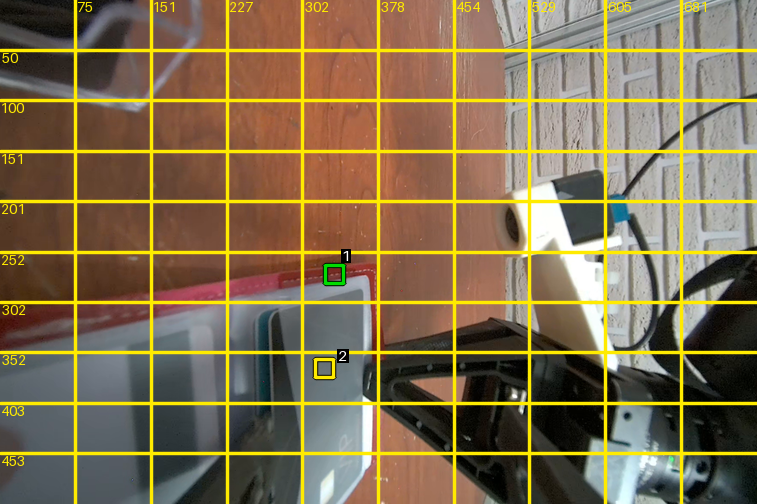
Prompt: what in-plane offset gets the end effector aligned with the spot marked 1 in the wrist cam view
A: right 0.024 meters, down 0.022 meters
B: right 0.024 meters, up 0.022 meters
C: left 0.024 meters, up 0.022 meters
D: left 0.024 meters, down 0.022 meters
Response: C

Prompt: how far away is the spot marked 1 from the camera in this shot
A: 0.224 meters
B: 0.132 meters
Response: B

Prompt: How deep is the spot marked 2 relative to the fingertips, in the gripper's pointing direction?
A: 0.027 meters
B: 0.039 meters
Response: A

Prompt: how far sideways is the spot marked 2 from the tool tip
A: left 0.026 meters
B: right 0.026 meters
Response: A

